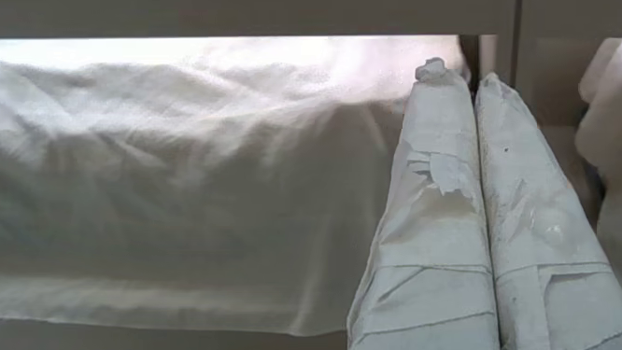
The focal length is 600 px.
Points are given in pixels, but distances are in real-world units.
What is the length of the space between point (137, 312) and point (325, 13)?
0.507 metres

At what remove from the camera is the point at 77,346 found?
0.904 metres

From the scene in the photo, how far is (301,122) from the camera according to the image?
0.696 m

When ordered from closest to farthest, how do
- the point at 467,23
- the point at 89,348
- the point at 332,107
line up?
the point at 467,23
the point at 332,107
the point at 89,348

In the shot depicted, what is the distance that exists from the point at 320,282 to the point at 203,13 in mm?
379

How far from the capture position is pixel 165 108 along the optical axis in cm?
77.3

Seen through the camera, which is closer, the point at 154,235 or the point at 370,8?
the point at 370,8

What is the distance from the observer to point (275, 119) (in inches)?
28.10

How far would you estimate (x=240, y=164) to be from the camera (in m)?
0.728

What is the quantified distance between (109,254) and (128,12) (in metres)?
0.431

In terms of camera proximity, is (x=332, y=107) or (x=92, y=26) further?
(x=332, y=107)

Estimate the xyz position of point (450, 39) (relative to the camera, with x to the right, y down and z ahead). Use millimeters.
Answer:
(170, -166, 723)

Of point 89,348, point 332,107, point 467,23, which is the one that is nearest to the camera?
point 467,23

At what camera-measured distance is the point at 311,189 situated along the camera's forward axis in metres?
0.712

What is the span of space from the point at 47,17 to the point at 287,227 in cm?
34.8

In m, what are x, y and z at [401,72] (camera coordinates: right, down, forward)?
(0.105, -0.119, 0.695)

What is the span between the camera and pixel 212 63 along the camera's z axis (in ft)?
2.578

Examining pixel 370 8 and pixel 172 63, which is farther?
pixel 172 63

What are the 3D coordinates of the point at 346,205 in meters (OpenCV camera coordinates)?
(0.042, 0.035, 0.704)

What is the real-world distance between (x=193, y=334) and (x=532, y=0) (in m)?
0.616

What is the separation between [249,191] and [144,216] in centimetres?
14.5

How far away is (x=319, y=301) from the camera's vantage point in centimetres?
74.3

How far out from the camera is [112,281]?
83.1 centimetres
